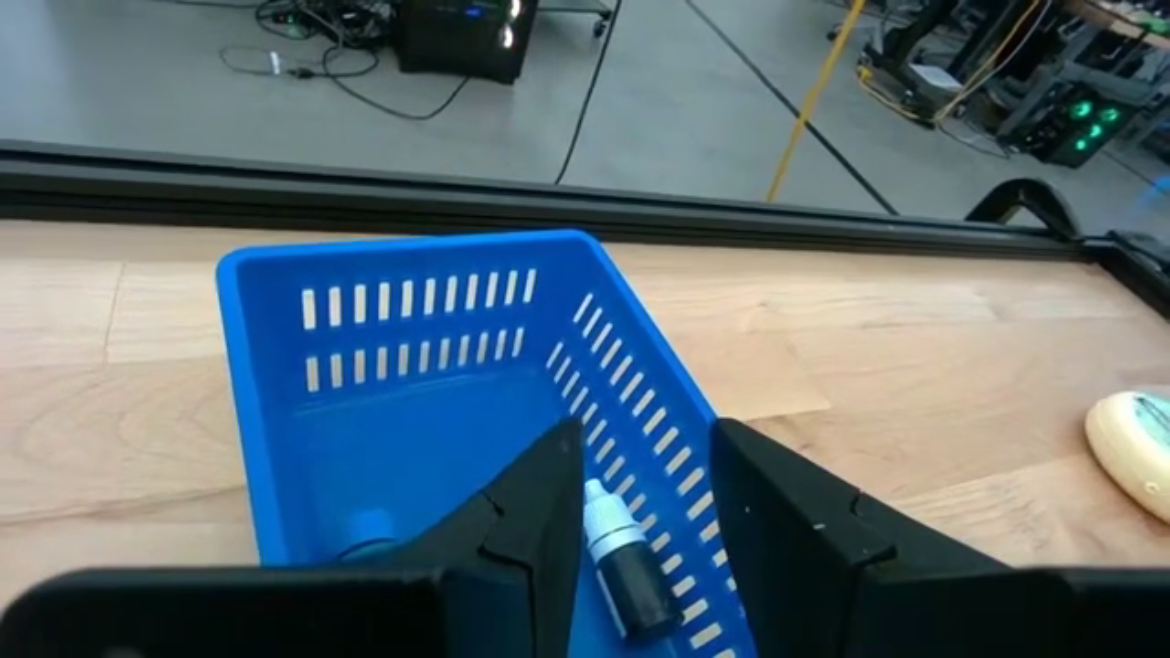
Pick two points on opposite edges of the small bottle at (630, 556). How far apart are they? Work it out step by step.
Physical size ≈ 1.6 cm
Endpoints: (599, 571), (648, 548)
Size in the image = √((648 − 599)² + (571 − 548)²) = 54 px
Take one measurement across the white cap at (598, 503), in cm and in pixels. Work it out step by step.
Physical size ≈ 2.4 cm
Endpoints: (588, 480), (618, 547)
Size in the image = √((618 − 588)² + (547 − 480)²) = 73 px
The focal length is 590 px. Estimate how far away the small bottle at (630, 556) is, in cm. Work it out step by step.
Distance from the camera = focal length × physical size ÷ size in the image = 590 × 1.6 ÷ 54 = 17.5 cm
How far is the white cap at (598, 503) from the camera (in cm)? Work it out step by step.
Distance from the camera = focal length × physical size ÷ size in the image = 590 × 2.4 ÷ 73 = 19.4 cm
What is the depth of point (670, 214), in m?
0.311
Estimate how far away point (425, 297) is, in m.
0.187
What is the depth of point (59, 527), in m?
0.147
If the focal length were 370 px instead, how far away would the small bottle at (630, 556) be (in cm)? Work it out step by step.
Distance from the camera = focal length × physical size ÷ size in the image = 370 × 1.6 ÷ 54 = 11.0 cm
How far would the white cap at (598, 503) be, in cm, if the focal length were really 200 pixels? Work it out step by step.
Distance from the camera = focal length × physical size ÷ size in the image = 200 × 2.4 ÷ 73 = 6.6 cm
